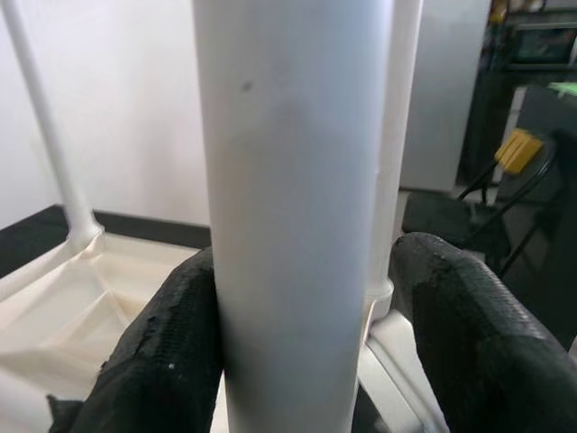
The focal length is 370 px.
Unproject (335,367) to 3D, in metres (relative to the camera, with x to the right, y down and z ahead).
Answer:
(0.009, 0.032, 0.076)

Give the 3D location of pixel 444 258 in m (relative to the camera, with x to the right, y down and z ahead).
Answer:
(0.031, 0.009, 0.076)

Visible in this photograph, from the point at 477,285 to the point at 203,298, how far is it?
0.170 ft

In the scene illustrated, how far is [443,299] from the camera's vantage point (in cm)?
7.0

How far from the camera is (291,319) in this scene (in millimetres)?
70

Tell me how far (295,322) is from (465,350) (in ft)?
0.099

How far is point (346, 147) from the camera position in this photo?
6.2 cm

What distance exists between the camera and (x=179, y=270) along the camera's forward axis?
0.078 meters

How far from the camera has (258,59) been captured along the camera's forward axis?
58 mm

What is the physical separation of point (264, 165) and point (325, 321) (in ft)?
0.106

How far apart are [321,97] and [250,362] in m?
0.054

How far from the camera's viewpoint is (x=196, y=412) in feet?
0.198

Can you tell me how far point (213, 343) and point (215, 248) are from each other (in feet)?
0.062

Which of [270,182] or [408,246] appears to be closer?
[270,182]

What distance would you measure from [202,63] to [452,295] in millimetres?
61

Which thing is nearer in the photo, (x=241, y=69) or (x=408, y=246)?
(x=241, y=69)

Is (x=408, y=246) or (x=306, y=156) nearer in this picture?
(x=306, y=156)

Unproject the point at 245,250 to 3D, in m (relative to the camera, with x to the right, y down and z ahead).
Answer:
(-0.008, 0.006, 0.067)

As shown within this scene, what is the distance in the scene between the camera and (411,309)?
0.281 feet

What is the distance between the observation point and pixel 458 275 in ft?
0.229

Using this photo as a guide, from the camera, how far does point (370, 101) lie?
0.063 m
